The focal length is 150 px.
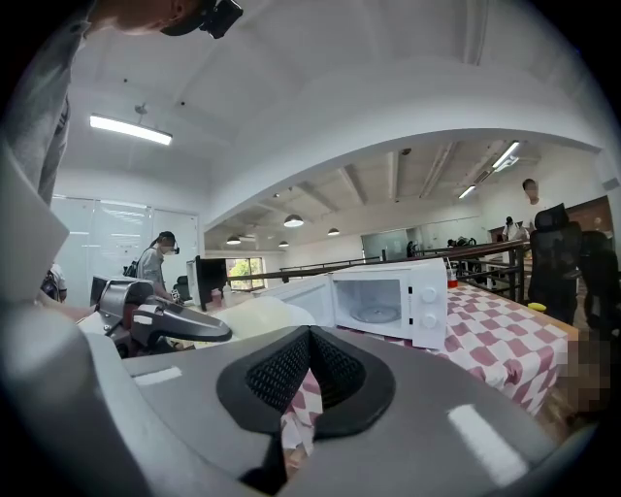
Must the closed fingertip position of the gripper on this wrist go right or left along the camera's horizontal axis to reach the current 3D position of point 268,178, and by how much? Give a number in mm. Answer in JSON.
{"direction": "left", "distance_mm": 581}

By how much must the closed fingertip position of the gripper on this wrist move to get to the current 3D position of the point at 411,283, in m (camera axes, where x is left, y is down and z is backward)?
(-0.312, 0.049, -0.282)

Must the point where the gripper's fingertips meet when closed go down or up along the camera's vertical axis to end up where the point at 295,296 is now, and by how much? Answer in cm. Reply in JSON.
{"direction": "down", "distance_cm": 9.7}

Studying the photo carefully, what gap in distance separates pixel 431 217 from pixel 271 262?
5604 mm

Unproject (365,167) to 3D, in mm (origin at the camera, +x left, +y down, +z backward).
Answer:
(-1459, -2225, -3516)

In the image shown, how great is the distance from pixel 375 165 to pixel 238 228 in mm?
4719

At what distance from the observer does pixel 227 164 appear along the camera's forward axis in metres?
2.392

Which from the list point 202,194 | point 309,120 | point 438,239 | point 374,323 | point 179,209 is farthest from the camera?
point 438,239

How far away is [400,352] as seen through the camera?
2.48 inches

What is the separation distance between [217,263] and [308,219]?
4148 millimetres

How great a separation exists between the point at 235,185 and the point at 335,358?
278.7 centimetres

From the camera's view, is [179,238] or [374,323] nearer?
[374,323]

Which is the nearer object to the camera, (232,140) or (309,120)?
(309,120)

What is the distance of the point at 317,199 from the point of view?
4.472 m

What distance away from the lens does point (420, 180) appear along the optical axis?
3.609m

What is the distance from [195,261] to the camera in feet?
3.341

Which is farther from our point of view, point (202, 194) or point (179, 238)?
point (202, 194)

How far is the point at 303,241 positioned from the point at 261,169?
3.624 metres

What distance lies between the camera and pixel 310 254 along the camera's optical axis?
530.8 cm

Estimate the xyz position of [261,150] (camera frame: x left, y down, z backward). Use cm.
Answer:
(76.3, -153.0, -195.1)

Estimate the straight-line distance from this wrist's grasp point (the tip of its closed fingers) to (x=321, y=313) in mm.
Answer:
507

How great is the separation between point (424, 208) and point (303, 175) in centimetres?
454.7

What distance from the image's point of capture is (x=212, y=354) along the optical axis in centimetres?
6.1

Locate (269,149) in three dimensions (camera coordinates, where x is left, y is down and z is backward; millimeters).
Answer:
(618, -1497, -1880)

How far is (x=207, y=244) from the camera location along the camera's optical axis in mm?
4036

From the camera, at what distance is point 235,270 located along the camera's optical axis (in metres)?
4.573

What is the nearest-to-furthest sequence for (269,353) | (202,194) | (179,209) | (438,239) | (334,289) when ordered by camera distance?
1. (269,353)
2. (334,289)
3. (179,209)
4. (202,194)
5. (438,239)
